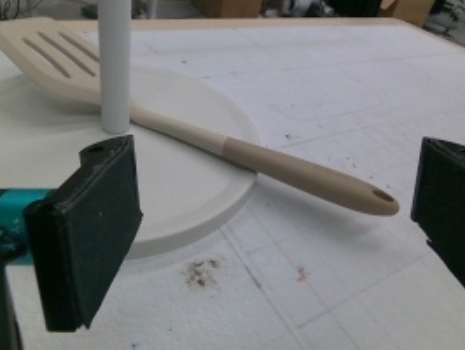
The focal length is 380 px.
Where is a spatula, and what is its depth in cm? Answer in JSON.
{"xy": [236, 147], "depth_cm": 25.8}
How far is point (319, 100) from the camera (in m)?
0.392
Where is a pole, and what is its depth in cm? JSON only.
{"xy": [114, 27], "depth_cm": 22.3}
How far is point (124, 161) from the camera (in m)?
0.090
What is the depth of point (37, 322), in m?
0.165
